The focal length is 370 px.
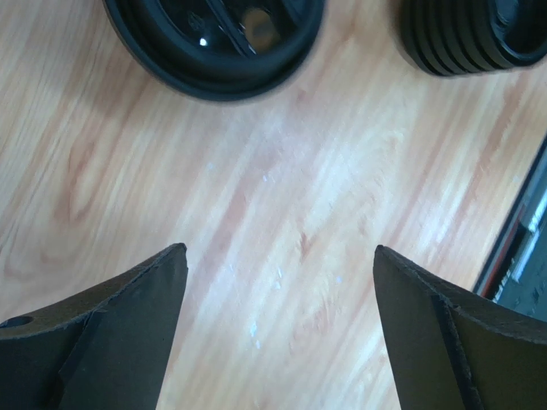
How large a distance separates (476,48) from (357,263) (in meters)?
0.177

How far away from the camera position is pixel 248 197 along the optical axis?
0.261 metres

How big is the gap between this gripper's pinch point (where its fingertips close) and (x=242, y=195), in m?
0.115

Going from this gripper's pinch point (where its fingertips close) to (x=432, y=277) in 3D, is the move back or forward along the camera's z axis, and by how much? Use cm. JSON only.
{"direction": "back", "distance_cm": 4.1}

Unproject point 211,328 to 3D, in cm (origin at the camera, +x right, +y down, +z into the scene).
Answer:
(-4.5, 8.9, 26.8)

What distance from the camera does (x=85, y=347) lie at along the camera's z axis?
0.072 metres

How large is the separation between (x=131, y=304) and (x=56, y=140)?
0.158 meters

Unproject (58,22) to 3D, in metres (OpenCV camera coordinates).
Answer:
(-0.116, -0.099, 0.201)

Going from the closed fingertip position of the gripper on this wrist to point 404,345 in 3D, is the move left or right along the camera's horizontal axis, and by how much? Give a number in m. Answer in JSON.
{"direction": "right", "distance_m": 0.037}

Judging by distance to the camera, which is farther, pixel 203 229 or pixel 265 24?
pixel 203 229

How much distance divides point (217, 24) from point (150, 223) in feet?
0.469

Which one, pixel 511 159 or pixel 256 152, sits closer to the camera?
pixel 256 152

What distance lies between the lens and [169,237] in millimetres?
245

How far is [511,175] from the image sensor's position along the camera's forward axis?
363 mm

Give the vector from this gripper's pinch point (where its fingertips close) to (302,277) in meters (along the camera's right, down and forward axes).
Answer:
(0.021, 0.036, 0.141)

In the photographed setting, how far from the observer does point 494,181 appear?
0.355 metres

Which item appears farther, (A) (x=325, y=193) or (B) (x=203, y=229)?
(A) (x=325, y=193)

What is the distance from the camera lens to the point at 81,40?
8.15 inches

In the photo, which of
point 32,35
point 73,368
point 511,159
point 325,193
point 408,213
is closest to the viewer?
point 73,368

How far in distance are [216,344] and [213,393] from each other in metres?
0.040

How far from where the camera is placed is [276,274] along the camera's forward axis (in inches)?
11.04

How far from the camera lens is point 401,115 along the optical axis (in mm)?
298

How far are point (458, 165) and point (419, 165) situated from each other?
4.7 cm

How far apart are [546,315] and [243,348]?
0.367 m

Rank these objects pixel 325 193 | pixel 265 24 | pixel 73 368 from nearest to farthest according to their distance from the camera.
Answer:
1. pixel 73 368
2. pixel 265 24
3. pixel 325 193

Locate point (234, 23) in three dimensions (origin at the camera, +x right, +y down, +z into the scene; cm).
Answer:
(-1.4, -6.6, 13.6)

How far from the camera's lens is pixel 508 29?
9.41 inches
